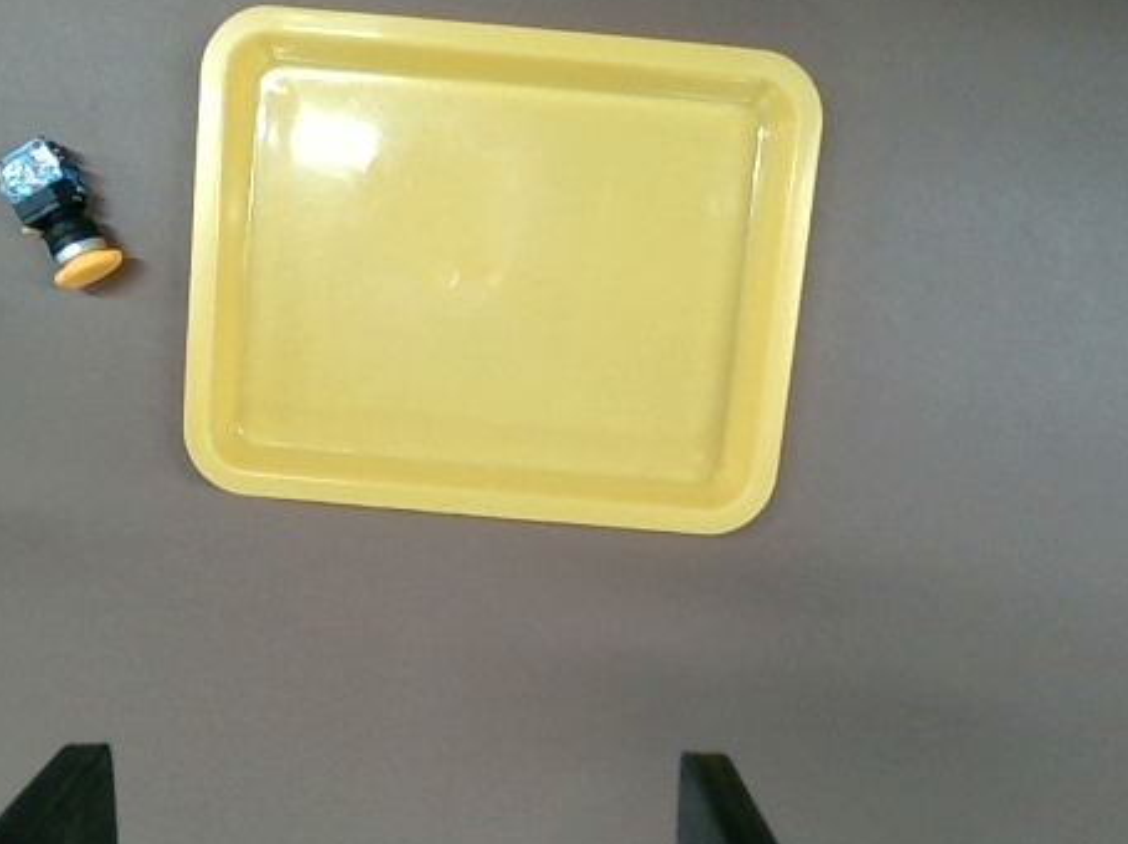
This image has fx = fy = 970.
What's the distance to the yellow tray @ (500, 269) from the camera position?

55.1 centimetres

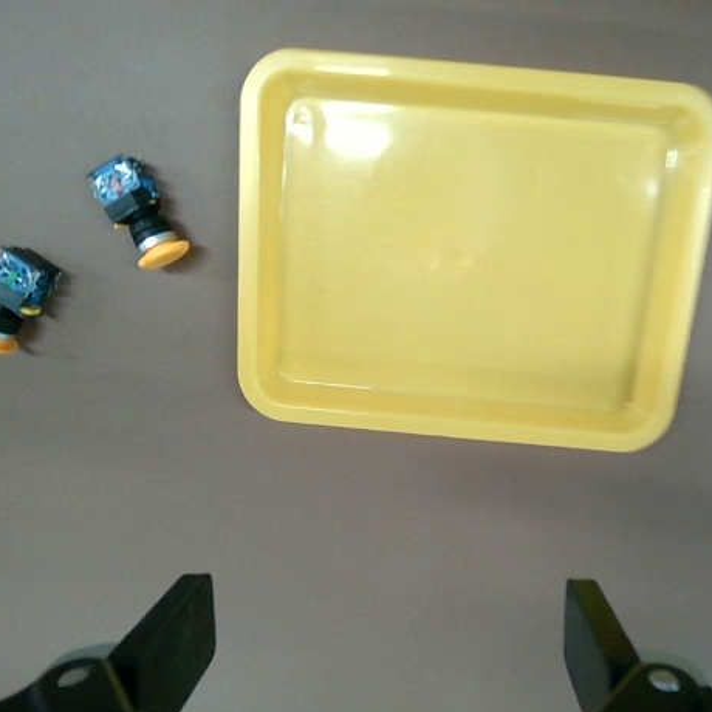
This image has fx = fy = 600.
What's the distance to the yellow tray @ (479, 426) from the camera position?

46.9 centimetres

